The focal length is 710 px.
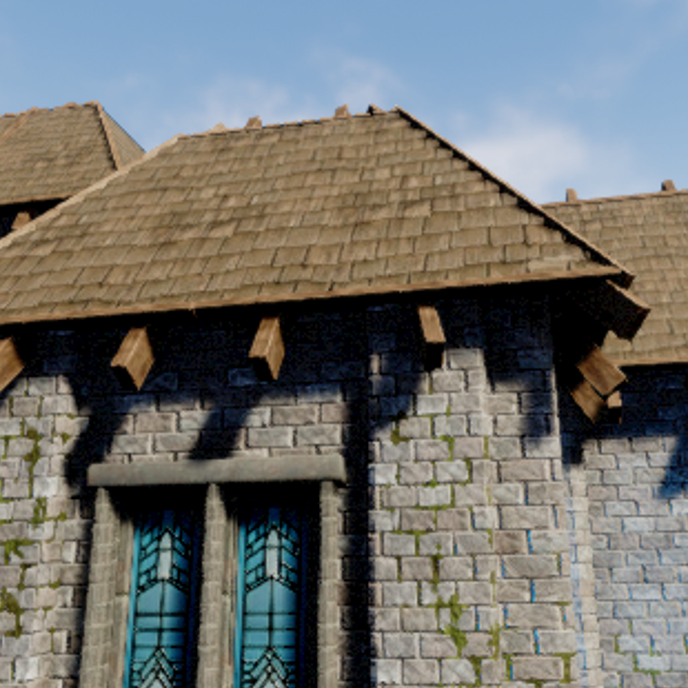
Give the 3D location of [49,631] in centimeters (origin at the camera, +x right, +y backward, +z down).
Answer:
(-250, -630, 248)

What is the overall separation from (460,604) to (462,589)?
0.12 m

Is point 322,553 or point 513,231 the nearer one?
point 322,553

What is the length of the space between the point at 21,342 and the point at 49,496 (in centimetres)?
145

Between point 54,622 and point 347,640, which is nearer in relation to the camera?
point 347,640

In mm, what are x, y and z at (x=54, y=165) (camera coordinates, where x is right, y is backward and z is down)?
(-4606, -11936, -2881)

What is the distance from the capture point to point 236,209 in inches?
300

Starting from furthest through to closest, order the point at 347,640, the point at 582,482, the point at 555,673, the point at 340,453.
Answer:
1. the point at 582,482
2. the point at 340,453
3. the point at 347,640
4. the point at 555,673

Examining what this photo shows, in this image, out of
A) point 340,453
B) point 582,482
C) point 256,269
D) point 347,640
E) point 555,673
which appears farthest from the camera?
point 582,482

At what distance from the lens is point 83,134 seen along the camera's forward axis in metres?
12.8

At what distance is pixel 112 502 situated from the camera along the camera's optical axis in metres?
6.54

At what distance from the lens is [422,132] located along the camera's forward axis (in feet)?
26.8

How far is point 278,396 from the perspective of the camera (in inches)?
254

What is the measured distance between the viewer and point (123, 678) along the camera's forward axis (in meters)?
6.23

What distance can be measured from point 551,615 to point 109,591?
3.78m

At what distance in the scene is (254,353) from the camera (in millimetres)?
5831

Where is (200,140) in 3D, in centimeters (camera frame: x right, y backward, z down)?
(-178, -931, -260)

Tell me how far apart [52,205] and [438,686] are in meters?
8.81

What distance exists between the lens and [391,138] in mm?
8228

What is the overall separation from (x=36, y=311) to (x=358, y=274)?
305 cm

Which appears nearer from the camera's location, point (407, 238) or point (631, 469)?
point (407, 238)

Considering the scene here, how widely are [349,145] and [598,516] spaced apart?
17.3 feet

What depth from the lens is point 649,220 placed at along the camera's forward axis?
10.2 m
